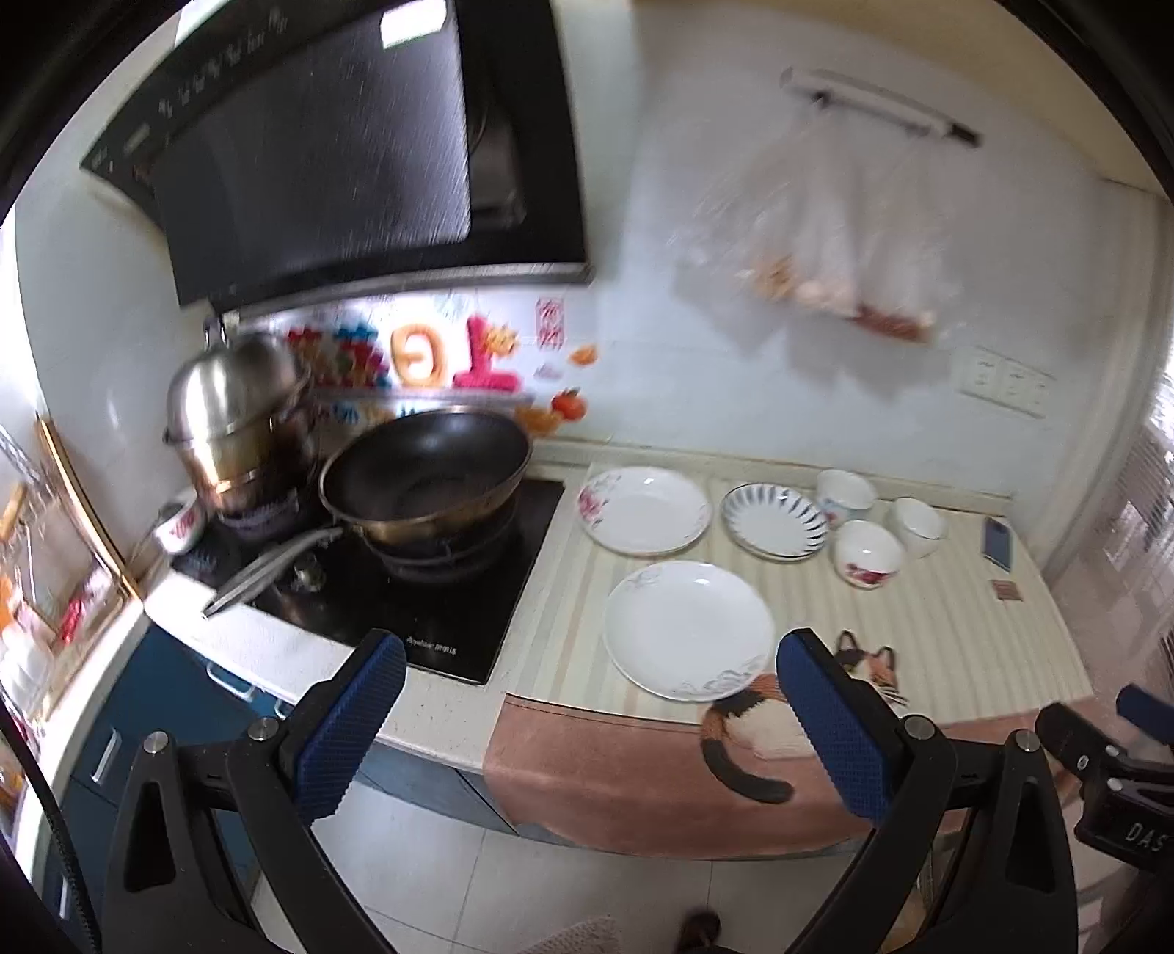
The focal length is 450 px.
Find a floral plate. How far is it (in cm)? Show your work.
Location: (646, 511)
Endpoints: (577, 512), (711, 512)
Span in pixels = 711 - 577 = 134 px
Actual span ~ 21.4 cm
Depth = focal length * actual span / span in pixels = 450 * 21.4 / 134 = 71.9 cm
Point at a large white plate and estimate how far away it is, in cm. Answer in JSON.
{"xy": [688, 630], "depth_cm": 54.0}
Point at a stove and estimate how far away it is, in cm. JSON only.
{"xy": [382, 588], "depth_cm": 58.1}
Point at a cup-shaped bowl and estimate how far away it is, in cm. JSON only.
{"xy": [844, 494], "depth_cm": 69.6}
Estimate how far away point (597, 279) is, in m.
0.622
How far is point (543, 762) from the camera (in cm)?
40.8
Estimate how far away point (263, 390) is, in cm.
54.8
